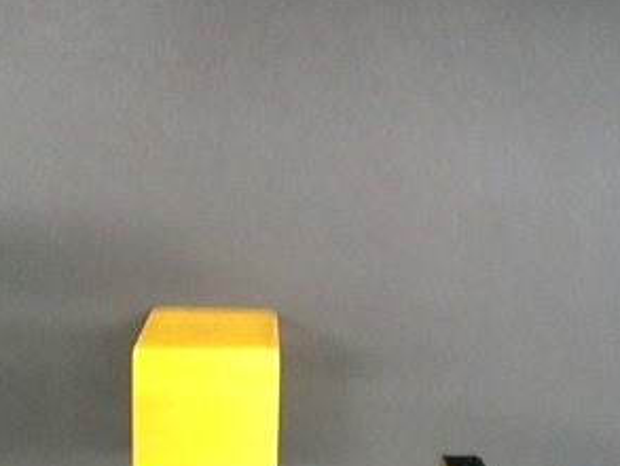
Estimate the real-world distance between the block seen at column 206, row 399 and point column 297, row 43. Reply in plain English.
13.5 cm

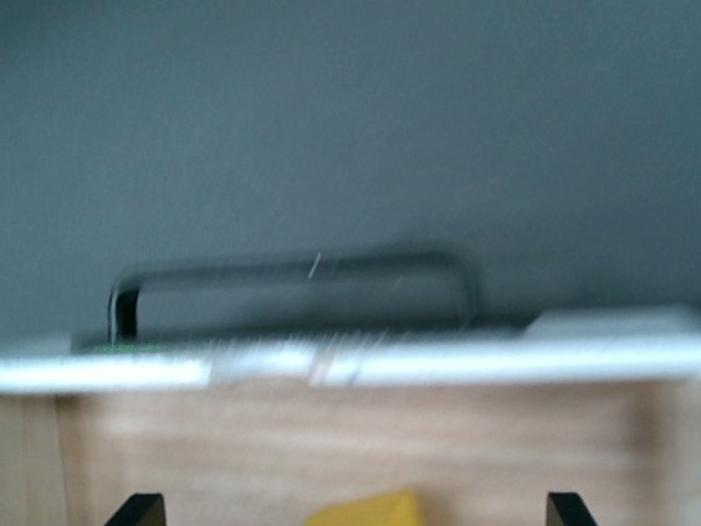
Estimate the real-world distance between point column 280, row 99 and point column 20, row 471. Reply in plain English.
24.8 cm

